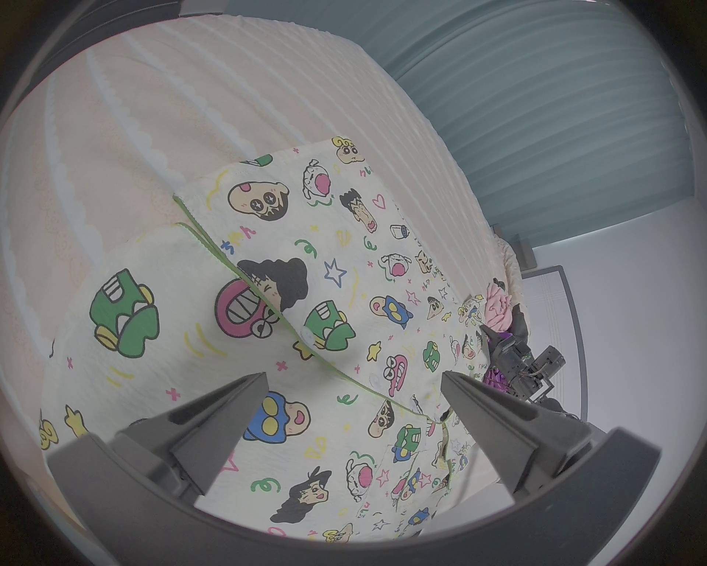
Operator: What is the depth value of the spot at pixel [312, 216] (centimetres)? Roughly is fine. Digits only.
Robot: 17
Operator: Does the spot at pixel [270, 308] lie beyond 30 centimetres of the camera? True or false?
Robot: False.
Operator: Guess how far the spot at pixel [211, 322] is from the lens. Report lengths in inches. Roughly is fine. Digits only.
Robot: 4
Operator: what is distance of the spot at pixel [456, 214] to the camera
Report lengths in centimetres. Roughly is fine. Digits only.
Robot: 53
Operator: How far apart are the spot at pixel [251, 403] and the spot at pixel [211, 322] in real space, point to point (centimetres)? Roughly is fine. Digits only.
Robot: 6
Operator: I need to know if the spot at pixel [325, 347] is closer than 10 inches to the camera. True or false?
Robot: True.
